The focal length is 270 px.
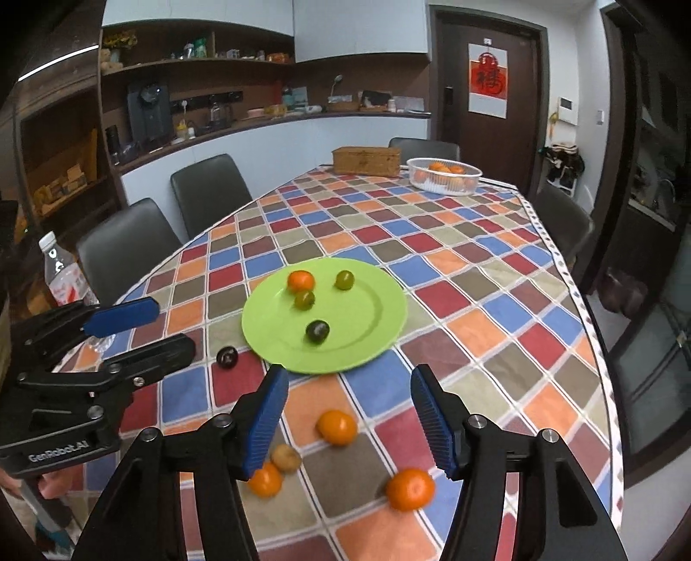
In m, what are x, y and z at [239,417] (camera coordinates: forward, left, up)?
(0.081, 0.039, -0.042)

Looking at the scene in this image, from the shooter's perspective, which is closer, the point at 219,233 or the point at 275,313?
the point at 275,313

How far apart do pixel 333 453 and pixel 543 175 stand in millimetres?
2368

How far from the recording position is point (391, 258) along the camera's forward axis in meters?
0.469

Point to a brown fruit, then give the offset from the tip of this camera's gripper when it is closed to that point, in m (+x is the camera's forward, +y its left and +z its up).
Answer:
(285, 457), offset (0.064, 0.056, -0.100)

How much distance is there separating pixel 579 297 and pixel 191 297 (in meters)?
0.704

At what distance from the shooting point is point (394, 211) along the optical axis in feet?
2.102

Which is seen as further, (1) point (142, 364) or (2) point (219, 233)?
(2) point (219, 233)

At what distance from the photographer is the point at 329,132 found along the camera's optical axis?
1786 millimetres

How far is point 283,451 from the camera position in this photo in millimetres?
198

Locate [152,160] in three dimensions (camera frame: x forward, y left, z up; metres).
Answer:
(0.757, 0.805, 0.559)

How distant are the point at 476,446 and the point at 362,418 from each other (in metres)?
0.196

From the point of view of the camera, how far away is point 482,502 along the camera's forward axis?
0.044m

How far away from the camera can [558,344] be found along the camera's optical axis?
0.294 metres

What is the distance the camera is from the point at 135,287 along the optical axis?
1.445 feet

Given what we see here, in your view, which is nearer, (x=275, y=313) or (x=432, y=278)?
(x=275, y=313)

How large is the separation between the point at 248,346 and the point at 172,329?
149 mm

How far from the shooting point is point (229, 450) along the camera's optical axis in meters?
0.067

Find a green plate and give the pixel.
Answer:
(380,302)

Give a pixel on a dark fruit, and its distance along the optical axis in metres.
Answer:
(227,358), 0.285 metres

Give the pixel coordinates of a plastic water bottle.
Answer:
(64,276)
